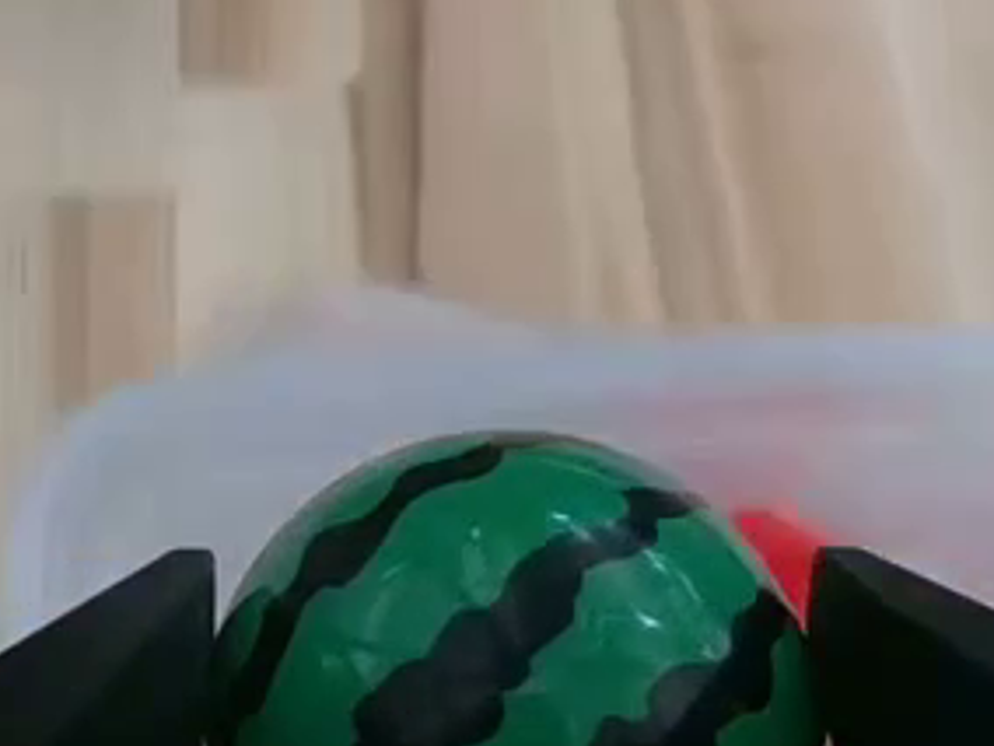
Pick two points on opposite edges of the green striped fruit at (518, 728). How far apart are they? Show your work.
Physical size ≈ 5.2 cm
Endpoints: (212, 722), (821, 734)
Apparent size = √((821 - 212)² + (734 - 722)²) = 609 px
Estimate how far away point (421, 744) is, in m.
0.088
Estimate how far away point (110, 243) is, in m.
0.264
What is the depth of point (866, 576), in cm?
9.9
